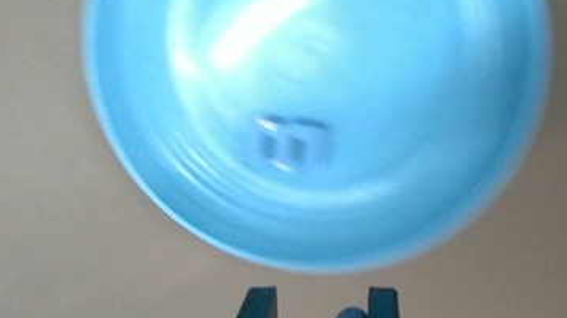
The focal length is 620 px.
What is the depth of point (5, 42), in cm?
29.6
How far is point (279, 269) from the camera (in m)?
0.318
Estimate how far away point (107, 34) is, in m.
0.271
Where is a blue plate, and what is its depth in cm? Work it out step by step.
Location: (319, 38)
Edges: (83, 42), (550, 42)
Apparent span = 550 - 83 = 467 px
Real span ≈ 20.0 cm
Distance = focal length × real span / apparent span = 620 × 20.0 / 467 = 26.6 cm
